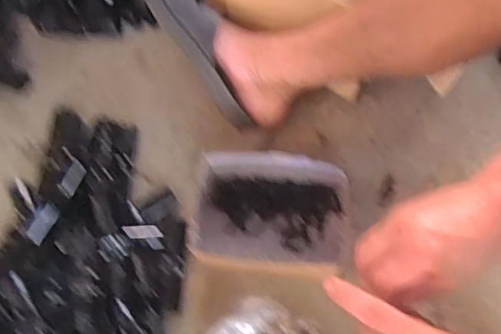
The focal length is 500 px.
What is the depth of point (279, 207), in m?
0.63
